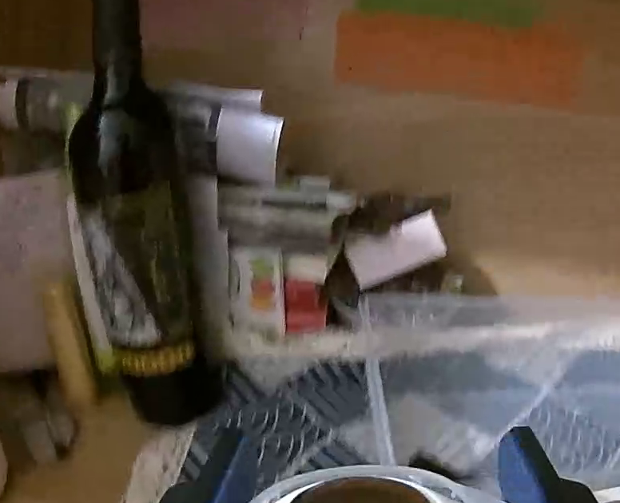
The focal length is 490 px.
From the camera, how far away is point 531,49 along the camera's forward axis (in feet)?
1.159

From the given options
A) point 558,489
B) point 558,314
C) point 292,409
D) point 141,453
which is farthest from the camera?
point 558,314

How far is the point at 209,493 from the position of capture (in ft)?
0.283

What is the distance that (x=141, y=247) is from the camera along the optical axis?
0.854ft

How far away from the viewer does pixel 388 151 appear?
0.408 meters

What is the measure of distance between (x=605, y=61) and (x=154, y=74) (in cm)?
39.0

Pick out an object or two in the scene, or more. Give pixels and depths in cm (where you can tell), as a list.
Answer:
- clear plastic bin (539, 348)
- dark wine bottle (136, 212): 25.3 cm

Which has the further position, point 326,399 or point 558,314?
point 558,314

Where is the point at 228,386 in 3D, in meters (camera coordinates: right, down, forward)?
(-0.060, 0.096, 0.341)

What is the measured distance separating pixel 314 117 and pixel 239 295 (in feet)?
0.536

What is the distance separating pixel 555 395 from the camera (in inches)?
12.59

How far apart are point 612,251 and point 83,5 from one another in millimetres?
553

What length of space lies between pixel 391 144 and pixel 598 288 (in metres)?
0.246

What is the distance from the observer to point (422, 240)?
0.360m

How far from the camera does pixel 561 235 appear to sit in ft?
1.341

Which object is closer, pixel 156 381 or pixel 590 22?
pixel 156 381

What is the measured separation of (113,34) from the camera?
234 millimetres

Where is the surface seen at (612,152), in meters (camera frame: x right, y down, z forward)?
(0.262, -0.097, 0.371)
